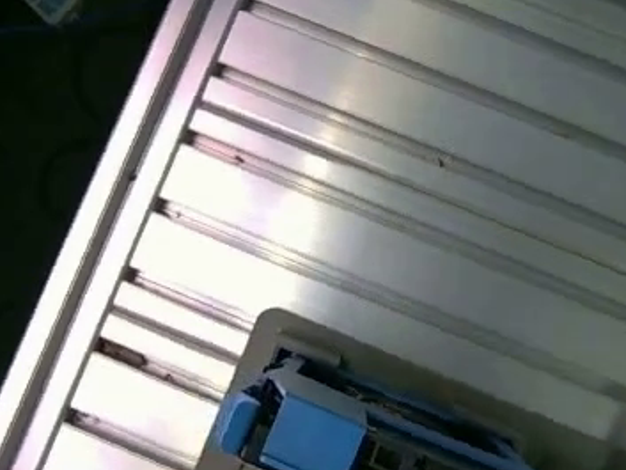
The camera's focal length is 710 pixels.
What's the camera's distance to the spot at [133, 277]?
Approximately 0.381 metres.
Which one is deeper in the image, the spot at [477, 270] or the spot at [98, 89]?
That's the spot at [98, 89].
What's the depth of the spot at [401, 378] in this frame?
Around 0.357 metres.
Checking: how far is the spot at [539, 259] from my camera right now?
Depth: 0.364 metres.
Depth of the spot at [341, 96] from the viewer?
Estimated at 0.380 metres.
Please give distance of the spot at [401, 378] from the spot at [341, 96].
The distance is about 0.152 metres.
